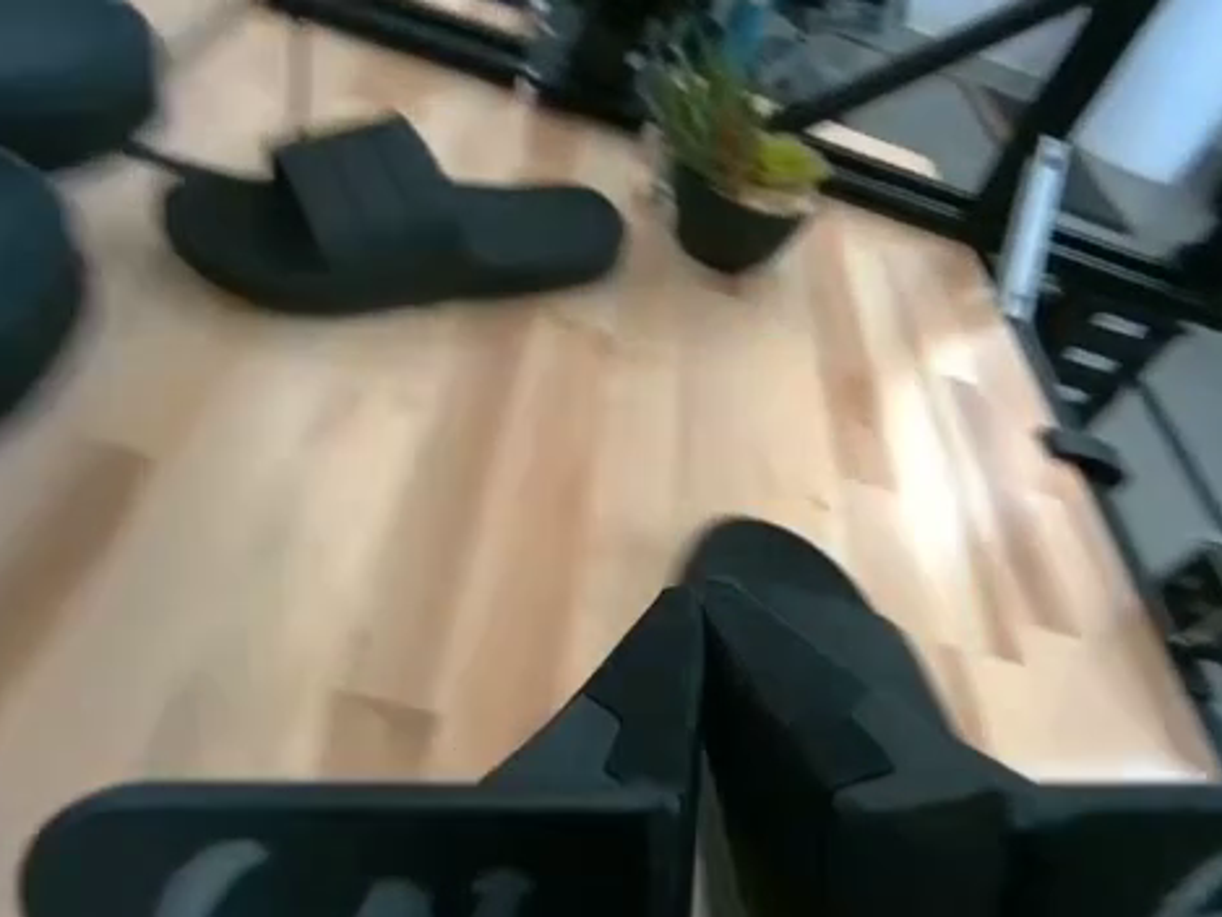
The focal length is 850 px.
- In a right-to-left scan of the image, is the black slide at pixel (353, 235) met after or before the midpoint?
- After
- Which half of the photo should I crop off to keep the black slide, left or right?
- Right
